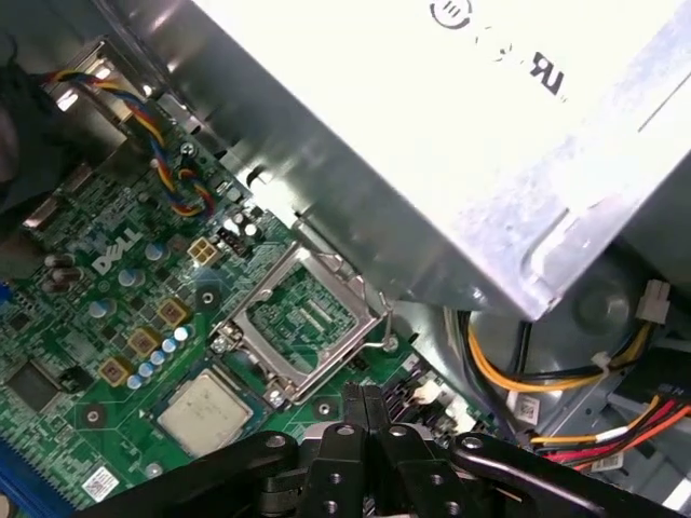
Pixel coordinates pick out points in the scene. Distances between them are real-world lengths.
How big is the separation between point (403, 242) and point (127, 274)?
151mm

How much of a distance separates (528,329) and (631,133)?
16.4 cm

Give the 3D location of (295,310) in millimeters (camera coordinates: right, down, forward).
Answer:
(-23, 20, 201)

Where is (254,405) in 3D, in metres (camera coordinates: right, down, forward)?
(-0.041, 0.063, 0.195)

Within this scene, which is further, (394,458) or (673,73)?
(394,458)

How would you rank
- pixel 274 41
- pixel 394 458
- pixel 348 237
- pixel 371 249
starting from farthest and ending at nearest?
pixel 348 237
pixel 371 249
pixel 394 458
pixel 274 41

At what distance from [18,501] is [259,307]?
131mm

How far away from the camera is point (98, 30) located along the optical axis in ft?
0.52

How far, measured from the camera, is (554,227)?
6.2 centimetres

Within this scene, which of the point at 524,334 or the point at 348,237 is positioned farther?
the point at 524,334

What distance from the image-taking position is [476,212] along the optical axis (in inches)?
2.45

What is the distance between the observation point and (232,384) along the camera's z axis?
0.19 metres

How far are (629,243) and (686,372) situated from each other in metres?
0.06

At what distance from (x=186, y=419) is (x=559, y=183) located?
0.602 ft

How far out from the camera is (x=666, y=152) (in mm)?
64

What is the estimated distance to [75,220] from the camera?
0.20m

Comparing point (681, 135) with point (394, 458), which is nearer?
point (681, 135)

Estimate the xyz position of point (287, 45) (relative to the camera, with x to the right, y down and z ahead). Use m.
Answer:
(-0.008, -0.033, 0.063)

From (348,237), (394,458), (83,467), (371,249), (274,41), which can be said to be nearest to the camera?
(274,41)

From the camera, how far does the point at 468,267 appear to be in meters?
0.07

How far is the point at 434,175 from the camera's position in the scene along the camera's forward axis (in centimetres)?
6.2

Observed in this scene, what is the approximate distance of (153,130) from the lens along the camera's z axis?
5.03 inches

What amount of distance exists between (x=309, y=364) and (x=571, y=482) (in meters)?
0.13
